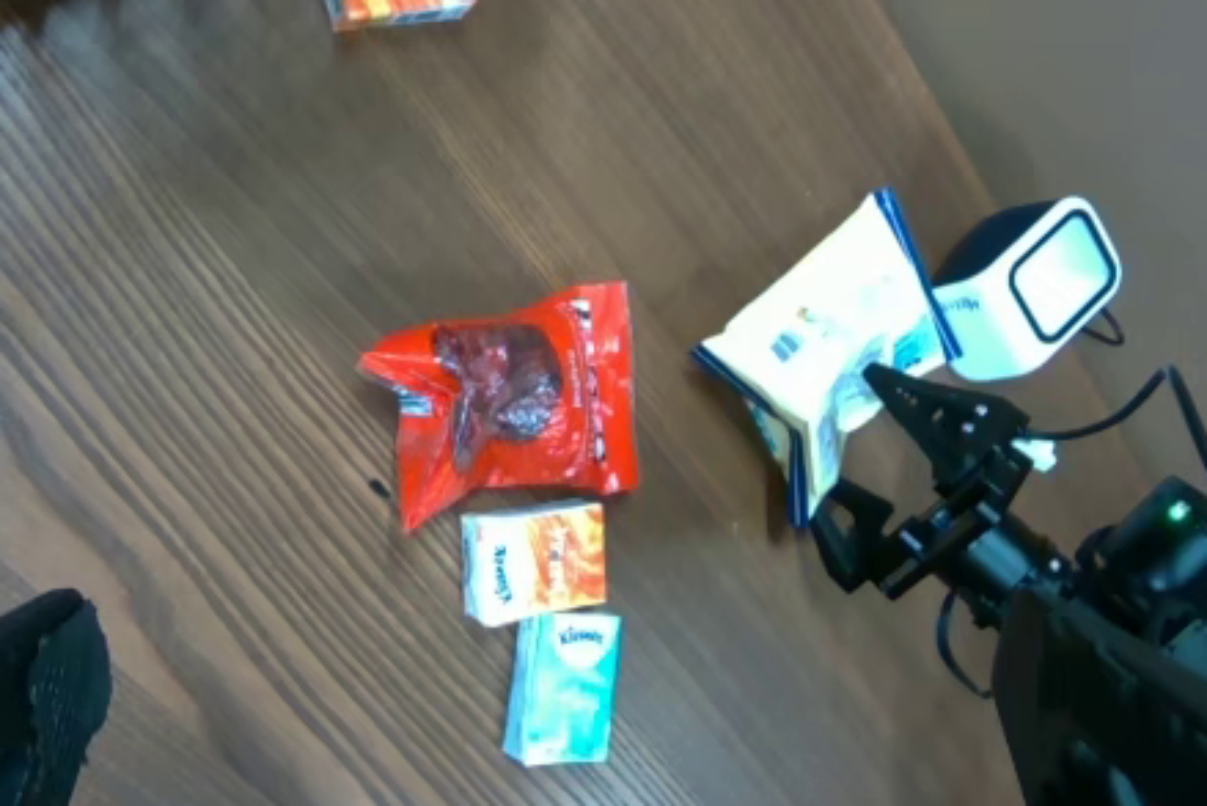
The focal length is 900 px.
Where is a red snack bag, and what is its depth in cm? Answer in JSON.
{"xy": [510, 383], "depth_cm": 42.5}
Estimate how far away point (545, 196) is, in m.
0.501
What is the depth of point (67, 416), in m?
0.370
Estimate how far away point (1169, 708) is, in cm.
6.8
